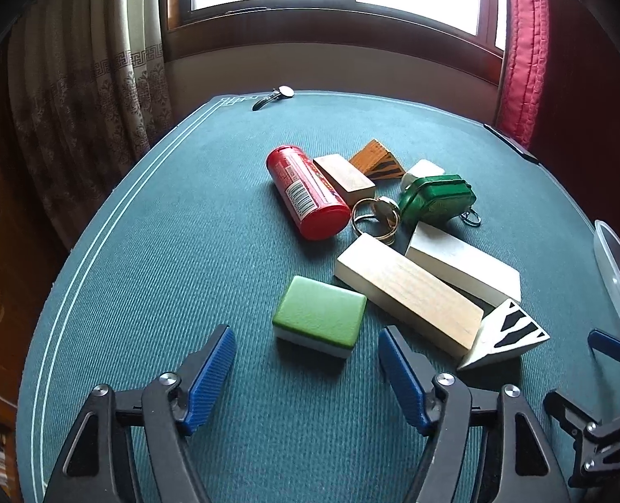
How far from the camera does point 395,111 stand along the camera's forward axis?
389 millimetres

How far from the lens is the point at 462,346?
10.5cm

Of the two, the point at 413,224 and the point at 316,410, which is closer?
the point at 316,410

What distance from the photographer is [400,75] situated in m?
0.549

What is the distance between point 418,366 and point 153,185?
26.5 centimetres

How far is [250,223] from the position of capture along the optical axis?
0.577 ft

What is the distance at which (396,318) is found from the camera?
0.128 metres

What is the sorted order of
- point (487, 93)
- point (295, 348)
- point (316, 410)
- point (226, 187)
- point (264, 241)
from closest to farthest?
1. point (316, 410)
2. point (295, 348)
3. point (264, 241)
4. point (226, 187)
5. point (487, 93)

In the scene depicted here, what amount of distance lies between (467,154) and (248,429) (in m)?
0.395

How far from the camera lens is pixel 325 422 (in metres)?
0.094

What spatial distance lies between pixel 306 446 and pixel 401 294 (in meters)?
0.088

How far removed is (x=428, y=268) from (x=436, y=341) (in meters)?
0.049

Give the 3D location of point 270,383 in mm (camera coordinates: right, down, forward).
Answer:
(-18, 62, 105)

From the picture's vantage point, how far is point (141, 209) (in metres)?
0.190

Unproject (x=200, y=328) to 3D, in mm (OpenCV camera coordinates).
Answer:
(-59, 41, 122)

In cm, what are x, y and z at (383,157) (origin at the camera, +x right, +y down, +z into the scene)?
(6.4, -8.2, 20.0)

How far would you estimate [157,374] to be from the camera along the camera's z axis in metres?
0.102

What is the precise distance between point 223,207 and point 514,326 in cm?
21.0

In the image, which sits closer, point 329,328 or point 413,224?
point 329,328

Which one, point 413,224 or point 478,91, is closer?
point 413,224

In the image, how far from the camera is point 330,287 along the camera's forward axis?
0.392 ft

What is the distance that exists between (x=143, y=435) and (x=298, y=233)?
157 mm

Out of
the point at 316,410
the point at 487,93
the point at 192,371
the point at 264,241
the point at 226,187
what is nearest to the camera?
the point at 192,371
